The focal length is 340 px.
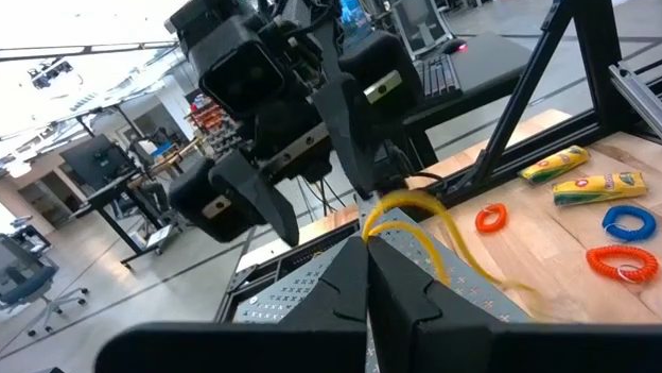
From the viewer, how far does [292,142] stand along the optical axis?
239 millimetres

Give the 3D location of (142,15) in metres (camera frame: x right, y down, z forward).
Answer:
(-2.839, -2.574, 5.177)

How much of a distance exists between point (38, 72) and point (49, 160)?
130.0 cm

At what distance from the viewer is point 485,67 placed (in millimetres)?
930

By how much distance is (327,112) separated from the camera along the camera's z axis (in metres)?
0.203

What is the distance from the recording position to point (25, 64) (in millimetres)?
4766

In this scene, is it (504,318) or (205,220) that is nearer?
(504,318)

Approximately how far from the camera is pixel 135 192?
4441mm

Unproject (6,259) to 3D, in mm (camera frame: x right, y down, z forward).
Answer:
(-3713, 839, 3935)

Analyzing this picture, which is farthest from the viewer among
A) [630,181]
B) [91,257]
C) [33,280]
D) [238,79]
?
[91,257]

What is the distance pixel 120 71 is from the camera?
528.9 centimetres

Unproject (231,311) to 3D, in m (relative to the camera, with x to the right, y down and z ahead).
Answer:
(-0.186, 0.234, 0.641)

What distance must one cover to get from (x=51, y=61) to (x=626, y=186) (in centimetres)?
646.9

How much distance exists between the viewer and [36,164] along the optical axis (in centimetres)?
523.6

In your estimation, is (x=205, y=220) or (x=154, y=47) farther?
(x=154, y=47)

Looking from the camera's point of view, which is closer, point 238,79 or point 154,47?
point 238,79

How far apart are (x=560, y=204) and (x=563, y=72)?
120.79 inches

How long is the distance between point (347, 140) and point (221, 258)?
11.084 ft

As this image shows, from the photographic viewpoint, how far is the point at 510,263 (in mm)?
421

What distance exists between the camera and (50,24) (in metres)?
4.514

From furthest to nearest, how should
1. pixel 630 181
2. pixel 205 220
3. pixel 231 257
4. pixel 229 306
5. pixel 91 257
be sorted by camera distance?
pixel 91 257, pixel 231 257, pixel 229 306, pixel 630 181, pixel 205 220

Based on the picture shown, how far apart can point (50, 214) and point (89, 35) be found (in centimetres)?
284.8

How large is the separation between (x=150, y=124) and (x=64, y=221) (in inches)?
83.41
